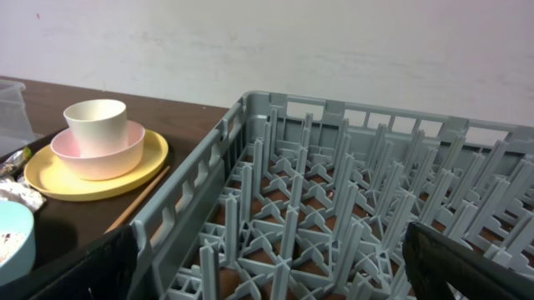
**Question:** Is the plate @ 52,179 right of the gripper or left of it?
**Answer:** Left.

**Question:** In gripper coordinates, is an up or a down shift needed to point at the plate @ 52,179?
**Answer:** It's down.

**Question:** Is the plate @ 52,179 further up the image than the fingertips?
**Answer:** Yep.

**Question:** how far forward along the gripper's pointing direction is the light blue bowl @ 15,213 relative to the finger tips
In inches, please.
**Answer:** Approx. 5.5 inches.

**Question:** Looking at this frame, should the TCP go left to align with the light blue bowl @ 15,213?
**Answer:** yep

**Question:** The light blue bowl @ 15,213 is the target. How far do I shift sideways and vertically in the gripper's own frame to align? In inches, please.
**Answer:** It's 9.7 inches left and 3.8 inches down.

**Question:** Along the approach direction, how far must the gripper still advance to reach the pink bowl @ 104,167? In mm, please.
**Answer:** About 242 millimetres.

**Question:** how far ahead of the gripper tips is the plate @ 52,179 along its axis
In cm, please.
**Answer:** 24.0 centimetres in the pointing direction.

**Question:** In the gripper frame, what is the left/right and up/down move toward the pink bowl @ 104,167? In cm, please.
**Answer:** Move 21.4 centimetres left and 9.9 centimetres down.

